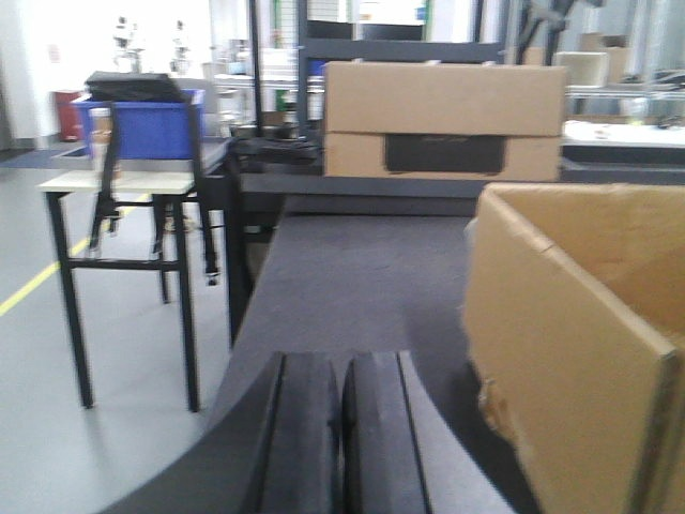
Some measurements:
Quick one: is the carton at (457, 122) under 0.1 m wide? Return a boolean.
False
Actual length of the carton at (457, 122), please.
0.49 m
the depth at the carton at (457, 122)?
1.07 m
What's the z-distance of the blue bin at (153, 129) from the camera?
1.59 m
